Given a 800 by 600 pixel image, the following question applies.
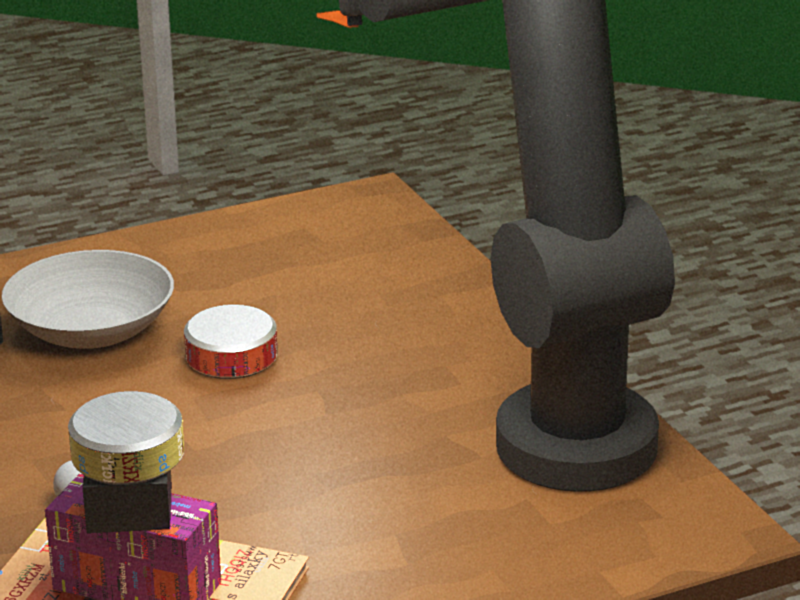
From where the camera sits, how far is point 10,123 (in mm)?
4913

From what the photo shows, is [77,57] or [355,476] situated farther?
[77,57]

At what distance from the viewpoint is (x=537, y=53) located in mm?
1796

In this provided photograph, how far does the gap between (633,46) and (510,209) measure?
70.0 centimetres

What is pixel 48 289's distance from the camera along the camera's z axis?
219.0 centimetres

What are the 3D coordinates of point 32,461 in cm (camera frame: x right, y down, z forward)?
(-31.5, 13.9, 195.6)

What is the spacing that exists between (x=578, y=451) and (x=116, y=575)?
15.94 inches

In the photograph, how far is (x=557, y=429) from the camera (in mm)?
1911

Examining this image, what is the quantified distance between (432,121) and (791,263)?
0.951 meters

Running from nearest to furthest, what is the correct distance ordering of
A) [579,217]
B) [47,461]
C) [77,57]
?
[579,217]
[47,461]
[77,57]

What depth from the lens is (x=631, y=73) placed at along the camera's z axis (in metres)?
5.054

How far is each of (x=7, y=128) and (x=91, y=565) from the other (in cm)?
325.3

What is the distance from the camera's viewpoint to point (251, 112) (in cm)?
495.0

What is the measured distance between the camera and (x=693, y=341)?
4.039 meters

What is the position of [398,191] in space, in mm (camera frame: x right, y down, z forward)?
(-2, -115, 2418)

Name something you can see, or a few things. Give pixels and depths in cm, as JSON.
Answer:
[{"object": "can", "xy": [230, 341], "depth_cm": 206.6}]

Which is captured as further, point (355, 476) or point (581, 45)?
point (355, 476)

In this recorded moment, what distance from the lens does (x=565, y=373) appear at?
6.176 feet
